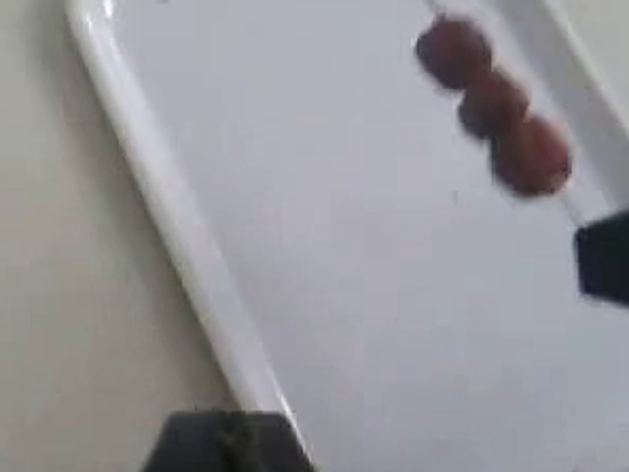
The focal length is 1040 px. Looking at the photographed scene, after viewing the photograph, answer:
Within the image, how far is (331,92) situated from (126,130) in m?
0.09

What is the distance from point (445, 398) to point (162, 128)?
15.0cm

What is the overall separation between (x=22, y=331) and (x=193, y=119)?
0.11 m

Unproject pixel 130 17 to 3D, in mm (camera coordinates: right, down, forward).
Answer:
(-76, -90, 422)

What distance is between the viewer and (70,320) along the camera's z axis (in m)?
0.37

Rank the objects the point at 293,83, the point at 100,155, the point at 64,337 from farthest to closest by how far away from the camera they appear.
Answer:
the point at 293,83, the point at 100,155, the point at 64,337

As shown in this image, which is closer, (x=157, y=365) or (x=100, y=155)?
(x=157, y=365)

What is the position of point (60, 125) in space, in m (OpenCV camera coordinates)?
(-0.099, -0.043, 0.400)

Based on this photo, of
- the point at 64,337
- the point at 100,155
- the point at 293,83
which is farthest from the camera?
the point at 293,83

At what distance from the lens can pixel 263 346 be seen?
384mm

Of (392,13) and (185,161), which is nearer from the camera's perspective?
(185,161)

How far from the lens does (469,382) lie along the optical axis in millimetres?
396

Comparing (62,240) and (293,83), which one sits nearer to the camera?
(62,240)

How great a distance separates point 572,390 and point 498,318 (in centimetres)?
3.7

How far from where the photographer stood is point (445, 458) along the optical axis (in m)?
0.38

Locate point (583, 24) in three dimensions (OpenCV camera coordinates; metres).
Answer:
(0.116, -0.092, 0.466)

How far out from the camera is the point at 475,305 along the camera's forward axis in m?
0.41

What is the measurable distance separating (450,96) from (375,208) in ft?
0.21

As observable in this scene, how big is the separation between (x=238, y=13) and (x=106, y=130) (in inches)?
3.06

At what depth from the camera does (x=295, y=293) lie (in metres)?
0.39

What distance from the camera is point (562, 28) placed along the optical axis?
461 mm

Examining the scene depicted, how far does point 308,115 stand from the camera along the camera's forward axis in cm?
42.3

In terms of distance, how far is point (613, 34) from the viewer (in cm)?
46.8
